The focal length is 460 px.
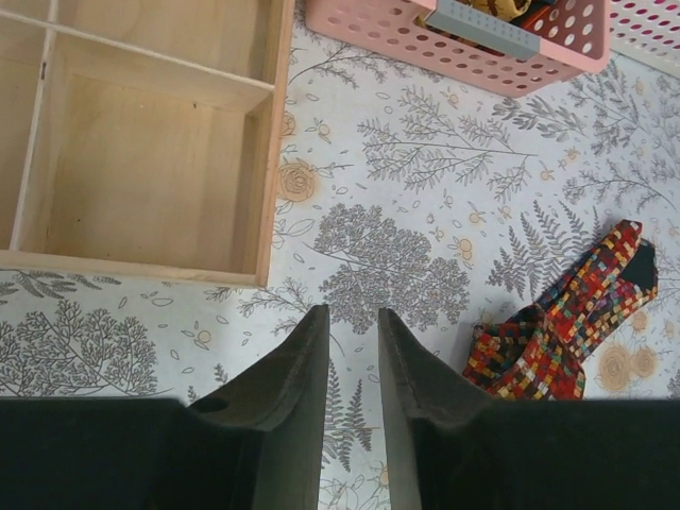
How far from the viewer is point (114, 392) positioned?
0.259m

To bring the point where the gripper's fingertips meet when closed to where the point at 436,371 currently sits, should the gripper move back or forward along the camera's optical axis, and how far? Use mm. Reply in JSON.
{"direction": "back", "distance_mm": 57}

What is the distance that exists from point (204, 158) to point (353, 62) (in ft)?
0.432

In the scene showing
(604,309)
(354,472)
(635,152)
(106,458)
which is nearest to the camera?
(106,458)

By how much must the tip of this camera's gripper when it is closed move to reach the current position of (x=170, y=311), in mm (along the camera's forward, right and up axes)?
(124, -105, -13)

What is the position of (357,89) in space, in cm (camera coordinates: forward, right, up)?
(33.1, 1.3, 11.9)

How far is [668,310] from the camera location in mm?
436

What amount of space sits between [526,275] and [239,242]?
0.235 metres

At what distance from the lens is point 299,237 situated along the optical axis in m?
0.305

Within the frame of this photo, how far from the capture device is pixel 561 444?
3.1 cm

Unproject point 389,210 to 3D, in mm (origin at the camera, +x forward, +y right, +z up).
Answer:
(331, 36, 32)

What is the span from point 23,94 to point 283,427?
27.0cm

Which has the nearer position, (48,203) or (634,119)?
(48,203)

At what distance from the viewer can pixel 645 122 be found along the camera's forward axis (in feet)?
1.466

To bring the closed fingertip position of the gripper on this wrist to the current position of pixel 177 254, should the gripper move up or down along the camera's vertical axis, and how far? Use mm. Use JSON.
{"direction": "up", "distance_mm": 21}

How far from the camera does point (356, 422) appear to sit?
1.012 ft

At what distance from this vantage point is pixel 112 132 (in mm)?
267

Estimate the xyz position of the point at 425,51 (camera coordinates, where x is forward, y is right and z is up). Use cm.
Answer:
(32.4, 6.1, 14.5)

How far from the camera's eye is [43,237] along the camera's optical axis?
0.246 m

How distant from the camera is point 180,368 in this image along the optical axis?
0.272m

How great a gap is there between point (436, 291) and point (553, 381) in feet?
0.331

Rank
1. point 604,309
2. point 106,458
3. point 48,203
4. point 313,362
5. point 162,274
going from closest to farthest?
point 106,458, point 313,362, point 162,274, point 48,203, point 604,309

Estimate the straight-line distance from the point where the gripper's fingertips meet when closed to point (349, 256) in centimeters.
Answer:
16.9

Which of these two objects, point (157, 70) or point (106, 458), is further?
point (157, 70)

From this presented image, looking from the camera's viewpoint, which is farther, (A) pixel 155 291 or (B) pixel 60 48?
(A) pixel 155 291

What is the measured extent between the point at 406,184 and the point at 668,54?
0.319m

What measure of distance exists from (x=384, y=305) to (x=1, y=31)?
0.260 meters
